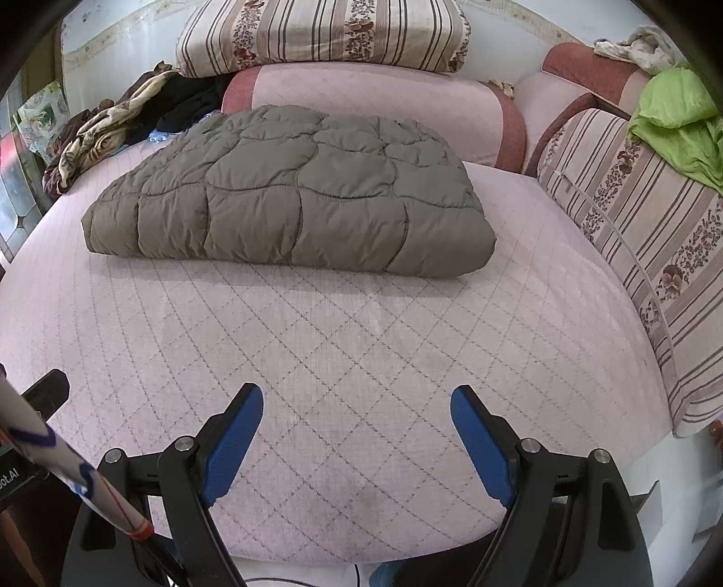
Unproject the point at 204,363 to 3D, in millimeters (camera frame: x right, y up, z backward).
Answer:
(-144, -49, -231)

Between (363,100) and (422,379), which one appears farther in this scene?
(363,100)

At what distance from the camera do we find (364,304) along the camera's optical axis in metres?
0.299

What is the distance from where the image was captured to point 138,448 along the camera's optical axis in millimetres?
168

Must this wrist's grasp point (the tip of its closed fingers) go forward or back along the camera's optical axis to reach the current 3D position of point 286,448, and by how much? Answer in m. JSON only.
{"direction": "forward", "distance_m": 0.070}

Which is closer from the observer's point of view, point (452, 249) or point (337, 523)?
point (337, 523)

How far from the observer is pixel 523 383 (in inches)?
10.08

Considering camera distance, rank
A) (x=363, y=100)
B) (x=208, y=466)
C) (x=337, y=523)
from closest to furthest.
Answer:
(x=208, y=466) < (x=337, y=523) < (x=363, y=100)

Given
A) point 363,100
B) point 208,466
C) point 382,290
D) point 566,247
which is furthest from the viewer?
point 363,100

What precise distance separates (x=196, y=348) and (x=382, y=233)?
0.216m

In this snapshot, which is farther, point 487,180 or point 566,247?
point 487,180

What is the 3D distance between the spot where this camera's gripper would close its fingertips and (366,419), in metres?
0.109

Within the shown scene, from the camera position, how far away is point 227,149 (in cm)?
27.2

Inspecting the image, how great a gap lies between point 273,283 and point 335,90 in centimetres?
54.5

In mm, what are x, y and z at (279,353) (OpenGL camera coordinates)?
(-73, -39, -250)

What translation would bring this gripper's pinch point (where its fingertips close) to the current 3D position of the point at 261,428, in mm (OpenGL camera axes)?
(-81, -60, -76)

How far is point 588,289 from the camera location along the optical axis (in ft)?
1.219

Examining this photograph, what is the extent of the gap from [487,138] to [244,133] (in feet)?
2.026

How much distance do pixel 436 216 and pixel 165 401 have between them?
12.73 inches

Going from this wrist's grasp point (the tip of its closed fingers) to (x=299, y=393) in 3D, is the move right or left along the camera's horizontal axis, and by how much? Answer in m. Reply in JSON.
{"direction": "left", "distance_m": 0.051}

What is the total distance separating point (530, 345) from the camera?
28.7 cm

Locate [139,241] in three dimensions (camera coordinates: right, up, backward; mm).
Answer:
(-264, 84, -252)

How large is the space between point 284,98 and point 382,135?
0.347 m

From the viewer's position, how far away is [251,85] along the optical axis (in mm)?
492

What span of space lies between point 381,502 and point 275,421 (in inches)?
4.30

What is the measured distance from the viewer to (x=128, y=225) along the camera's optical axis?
0.775 feet

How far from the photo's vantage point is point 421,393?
0.243 m
